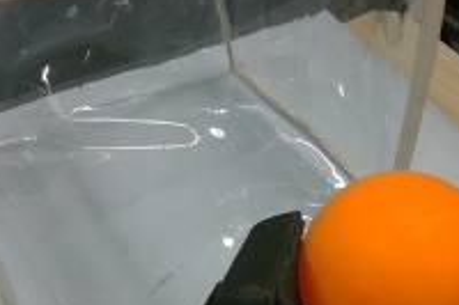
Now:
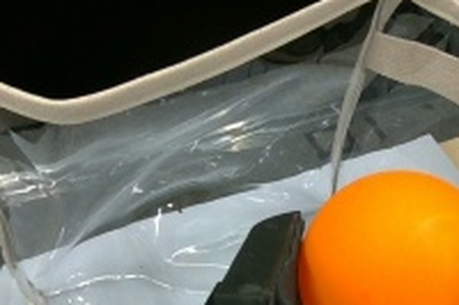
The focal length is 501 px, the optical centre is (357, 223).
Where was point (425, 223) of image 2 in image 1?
moved
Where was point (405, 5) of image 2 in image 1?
out of view
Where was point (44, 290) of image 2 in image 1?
out of view
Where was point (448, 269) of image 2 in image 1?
moved
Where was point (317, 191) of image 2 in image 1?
[218, 60]
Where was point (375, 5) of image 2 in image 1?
out of view
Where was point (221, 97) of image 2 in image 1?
out of view
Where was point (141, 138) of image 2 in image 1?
out of view
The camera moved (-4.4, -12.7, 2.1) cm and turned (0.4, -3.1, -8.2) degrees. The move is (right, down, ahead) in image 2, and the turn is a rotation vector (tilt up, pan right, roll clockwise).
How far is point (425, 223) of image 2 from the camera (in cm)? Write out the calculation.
In image 1: it moved, so can't triangulate
Estimated depth ≈ 7.4 cm
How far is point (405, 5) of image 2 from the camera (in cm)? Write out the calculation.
In image 1: out of view, so can't triangulate
Estimated depth ≈ 26.0 cm
